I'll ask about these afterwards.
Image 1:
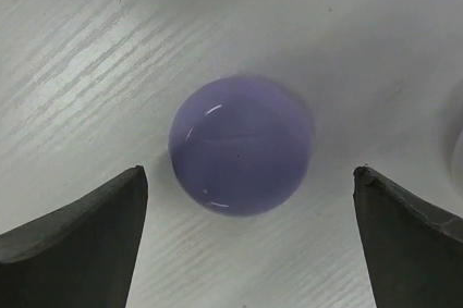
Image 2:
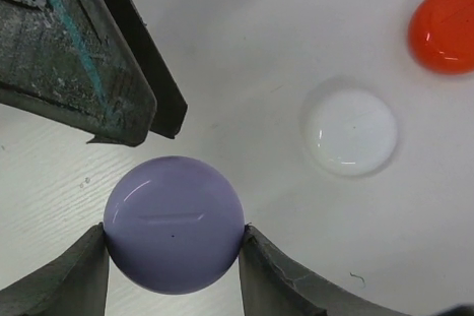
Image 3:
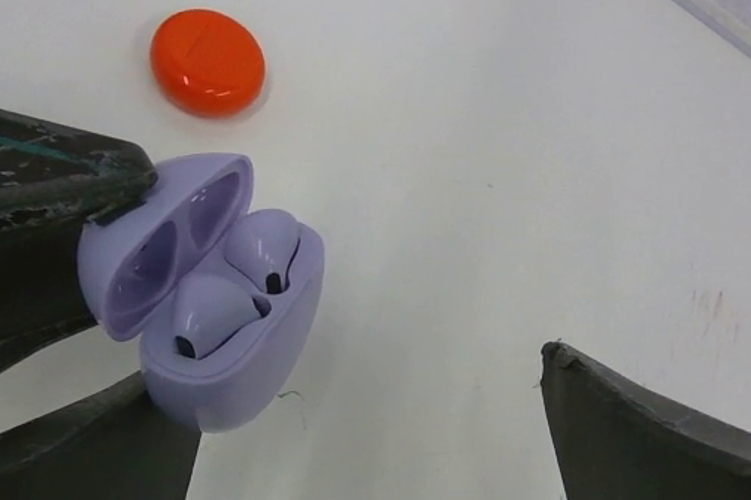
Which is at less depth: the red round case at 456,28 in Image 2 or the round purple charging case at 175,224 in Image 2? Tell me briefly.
Looks like the round purple charging case.

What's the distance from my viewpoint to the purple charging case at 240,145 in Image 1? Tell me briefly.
Roughly 14.1 cm from the viewpoint.

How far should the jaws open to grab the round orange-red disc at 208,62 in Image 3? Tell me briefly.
Maybe 4.8 cm.

